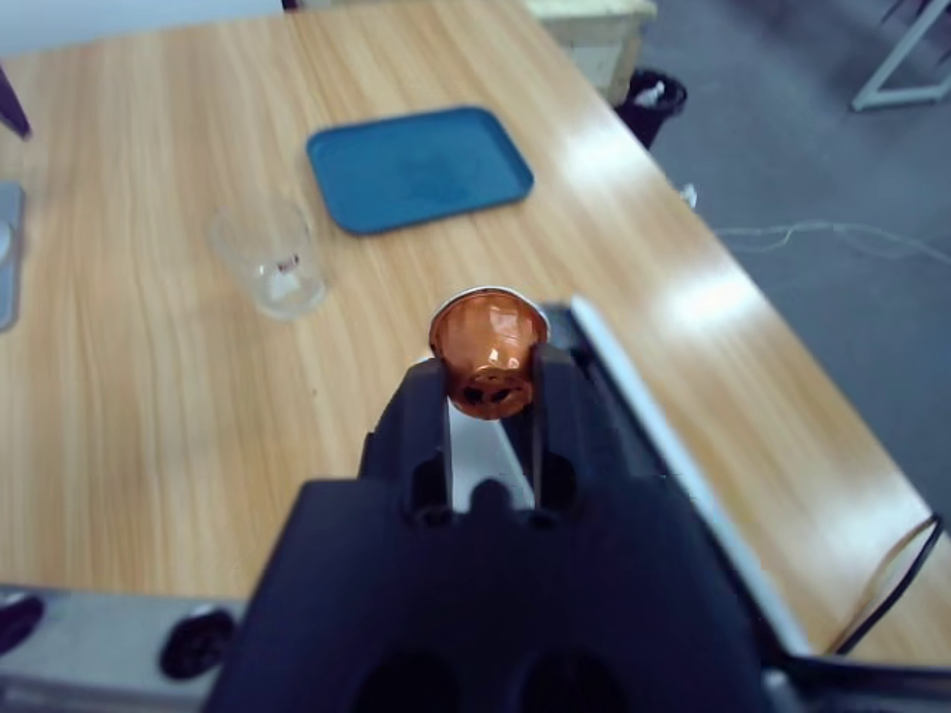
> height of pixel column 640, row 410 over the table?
21.4 cm
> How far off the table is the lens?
36.2 cm
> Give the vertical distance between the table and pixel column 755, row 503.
0.0 cm
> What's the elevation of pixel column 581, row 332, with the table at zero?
21.4 cm
